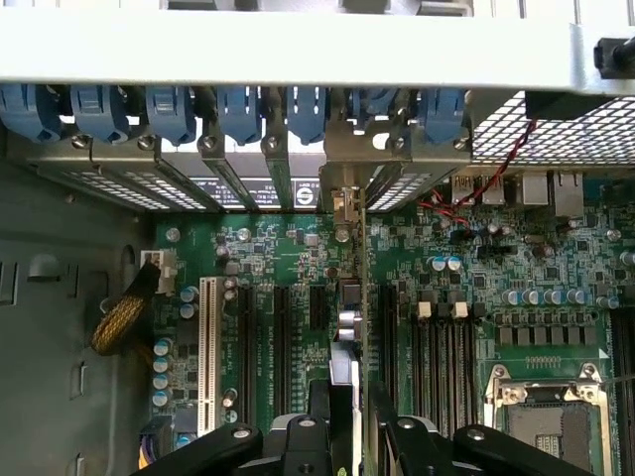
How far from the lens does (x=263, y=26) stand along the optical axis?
0.278 feet

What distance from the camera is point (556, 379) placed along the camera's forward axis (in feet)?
0.763

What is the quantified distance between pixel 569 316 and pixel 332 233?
0.501 ft

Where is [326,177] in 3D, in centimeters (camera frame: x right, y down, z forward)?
(0.4, -2.6, 15.2)

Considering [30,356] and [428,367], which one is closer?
[30,356]

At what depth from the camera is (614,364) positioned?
0.236 m

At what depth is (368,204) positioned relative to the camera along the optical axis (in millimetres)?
207

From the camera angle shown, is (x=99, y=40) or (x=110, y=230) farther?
(x=110, y=230)

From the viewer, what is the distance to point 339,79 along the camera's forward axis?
0.086 metres

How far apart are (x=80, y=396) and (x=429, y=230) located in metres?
0.199

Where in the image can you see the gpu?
(355, 327)

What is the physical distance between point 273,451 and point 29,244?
11.2cm

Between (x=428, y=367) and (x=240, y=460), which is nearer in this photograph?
(x=240, y=460)

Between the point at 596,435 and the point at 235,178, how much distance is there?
25.6cm

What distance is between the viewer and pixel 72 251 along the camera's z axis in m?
0.161

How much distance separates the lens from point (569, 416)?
22.9 cm

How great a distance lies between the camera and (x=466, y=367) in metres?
0.230

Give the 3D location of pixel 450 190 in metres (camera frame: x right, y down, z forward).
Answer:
(0.077, -0.030, 0.224)
